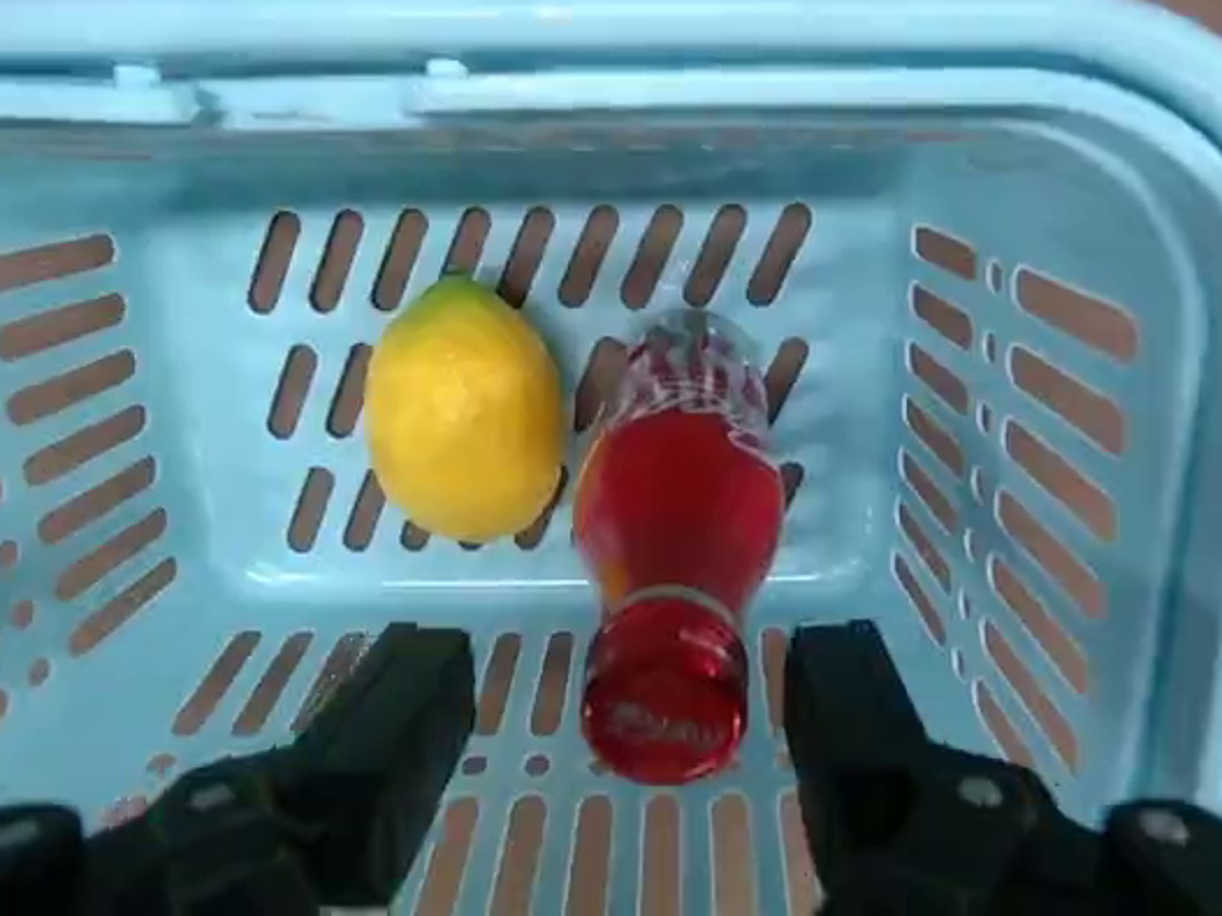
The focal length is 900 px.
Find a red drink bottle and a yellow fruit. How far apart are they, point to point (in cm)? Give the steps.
Red drink bottle: at (678, 499), depth ≈ 18.8 cm
Yellow fruit: at (464, 406), depth ≈ 26.8 cm
Gap in the image plane ≈ 6.7 cm
Depth gap = 26.8 - 18.8 = 8.0 cm
Total distance = √(gap in the image plane² + depth gap²) = √(6.7² + 8.0²) = 10.4 cm
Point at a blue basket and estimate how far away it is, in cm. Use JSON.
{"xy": [641, 24], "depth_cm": 12.0}
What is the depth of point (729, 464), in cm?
20.0
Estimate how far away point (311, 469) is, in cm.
33.1
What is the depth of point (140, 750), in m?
0.271
